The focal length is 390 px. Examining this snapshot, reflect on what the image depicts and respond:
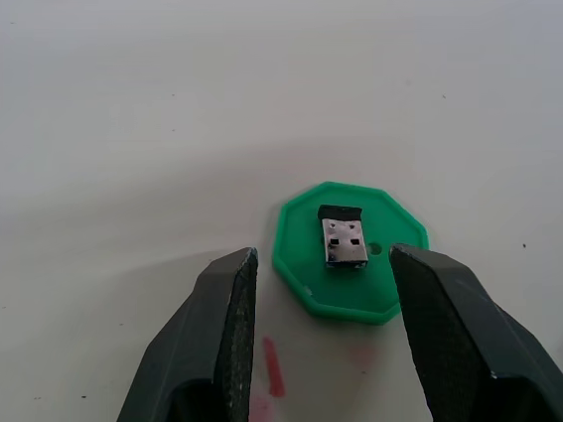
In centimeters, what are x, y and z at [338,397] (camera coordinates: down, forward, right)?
(4.7, 9.7, 1.4)

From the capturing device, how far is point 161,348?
64 millimetres

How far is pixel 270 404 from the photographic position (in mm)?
96

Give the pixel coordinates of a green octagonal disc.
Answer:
[313,280]

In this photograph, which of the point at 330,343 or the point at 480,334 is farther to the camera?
the point at 330,343

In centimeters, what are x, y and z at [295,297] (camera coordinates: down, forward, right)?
(2.5, 11.3, 0.4)

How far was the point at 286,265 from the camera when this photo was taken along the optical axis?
4.48 inches

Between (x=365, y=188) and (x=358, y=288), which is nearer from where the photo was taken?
(x=358, y=288)

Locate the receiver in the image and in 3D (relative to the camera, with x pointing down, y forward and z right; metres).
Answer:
[343, 241], at (0.009, 0.118, 0.019)

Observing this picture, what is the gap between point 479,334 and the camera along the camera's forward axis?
6.0cm

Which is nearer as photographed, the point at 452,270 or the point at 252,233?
the point at 452,270

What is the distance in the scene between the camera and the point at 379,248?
0.121m

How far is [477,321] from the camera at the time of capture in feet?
0.205

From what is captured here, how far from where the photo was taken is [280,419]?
3.71 inches

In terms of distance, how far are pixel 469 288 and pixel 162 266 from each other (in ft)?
0.284

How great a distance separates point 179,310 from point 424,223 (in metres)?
0.098

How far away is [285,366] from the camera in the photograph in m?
0.102

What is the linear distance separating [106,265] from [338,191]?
0.079 meters
